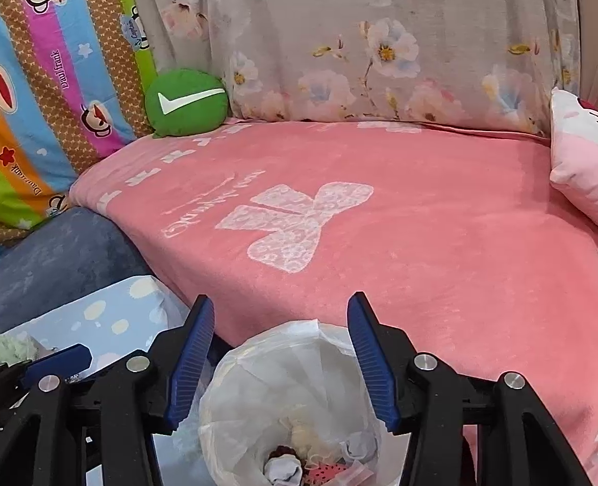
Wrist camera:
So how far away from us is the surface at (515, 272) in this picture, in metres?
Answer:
Roughly 0.359 m
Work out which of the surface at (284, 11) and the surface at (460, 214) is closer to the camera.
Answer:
The surface at (460, 214)
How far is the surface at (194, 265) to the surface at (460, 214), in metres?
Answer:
Roughly 0.462 m
